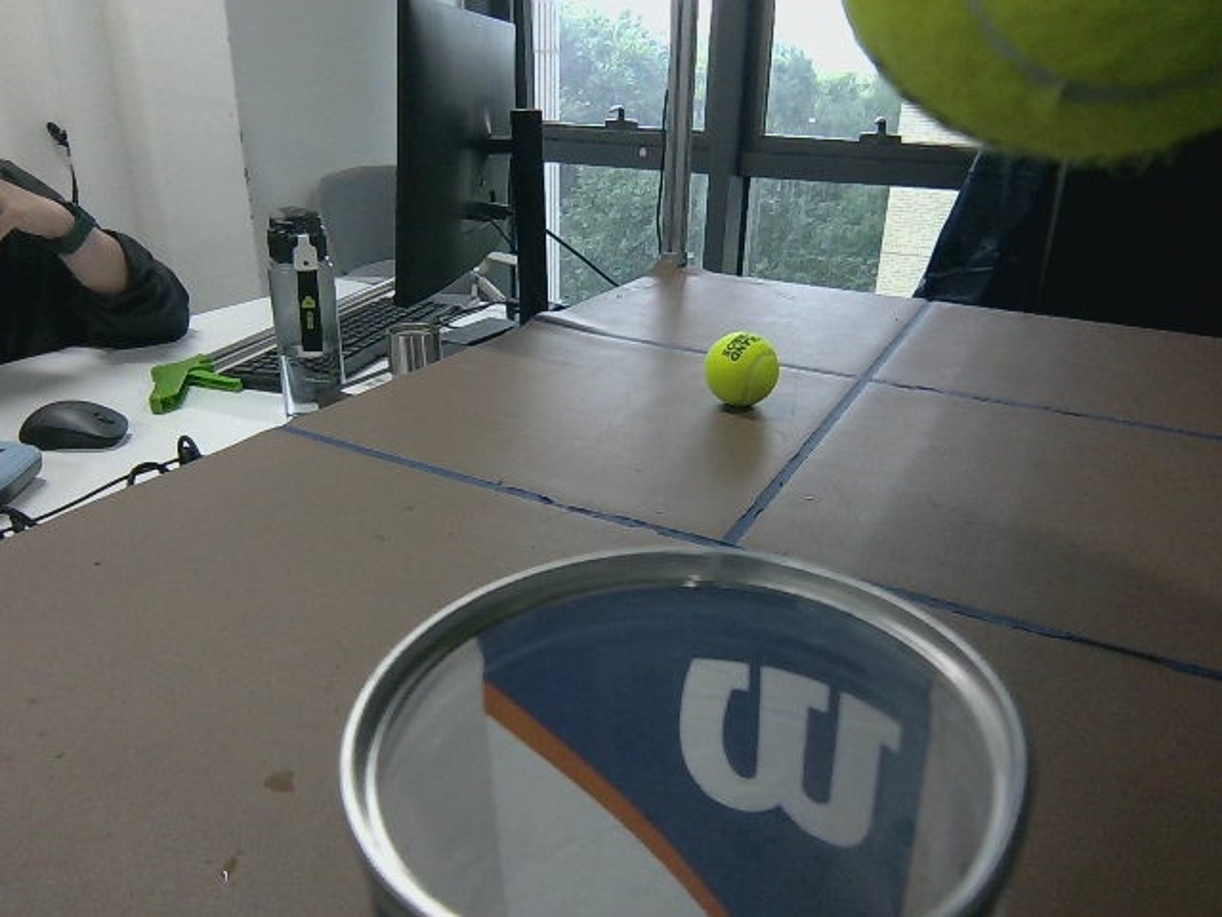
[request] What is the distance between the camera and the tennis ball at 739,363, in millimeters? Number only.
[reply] 782
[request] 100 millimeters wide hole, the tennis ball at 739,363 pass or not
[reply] yes
